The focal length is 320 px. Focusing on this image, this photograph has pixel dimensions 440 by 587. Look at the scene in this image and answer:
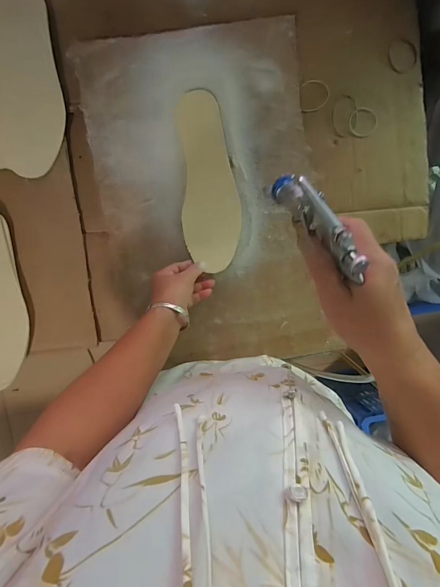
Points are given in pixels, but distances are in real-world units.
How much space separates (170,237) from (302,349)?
0.995 feet

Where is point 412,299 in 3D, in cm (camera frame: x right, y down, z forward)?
(50.6, 1.7, 84.0)

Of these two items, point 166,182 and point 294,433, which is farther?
point 166,182

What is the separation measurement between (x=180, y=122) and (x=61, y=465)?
48.7 centimetres

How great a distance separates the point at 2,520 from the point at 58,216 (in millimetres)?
451

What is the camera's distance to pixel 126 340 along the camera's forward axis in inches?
15.34

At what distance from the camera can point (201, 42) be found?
0.497 m

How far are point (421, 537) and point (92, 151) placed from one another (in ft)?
1.942

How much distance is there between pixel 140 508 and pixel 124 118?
52.7cm

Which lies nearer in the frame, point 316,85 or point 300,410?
point 300,410

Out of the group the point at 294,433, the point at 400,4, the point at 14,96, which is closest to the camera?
the point at 294,433

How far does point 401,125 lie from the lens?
1.821ft

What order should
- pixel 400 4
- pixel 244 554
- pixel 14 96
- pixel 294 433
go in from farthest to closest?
pixel 400 4 > pixel 14 96 > pixel 294 433 > pixel 244 554

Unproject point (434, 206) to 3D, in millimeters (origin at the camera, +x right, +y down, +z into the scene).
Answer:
(428, -173, 639)

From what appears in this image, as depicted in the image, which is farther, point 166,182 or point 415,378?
point 166,182

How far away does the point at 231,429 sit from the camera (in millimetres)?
247

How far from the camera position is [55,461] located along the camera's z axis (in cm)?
28.9

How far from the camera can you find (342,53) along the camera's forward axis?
54.1cm

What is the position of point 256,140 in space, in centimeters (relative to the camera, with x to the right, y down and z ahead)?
(6.0, -25.2, 53.0)

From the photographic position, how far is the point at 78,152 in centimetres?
52.0

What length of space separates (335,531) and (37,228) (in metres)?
0.560

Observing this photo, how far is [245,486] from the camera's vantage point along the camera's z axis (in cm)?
20.9

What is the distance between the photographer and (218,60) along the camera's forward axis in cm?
50.3
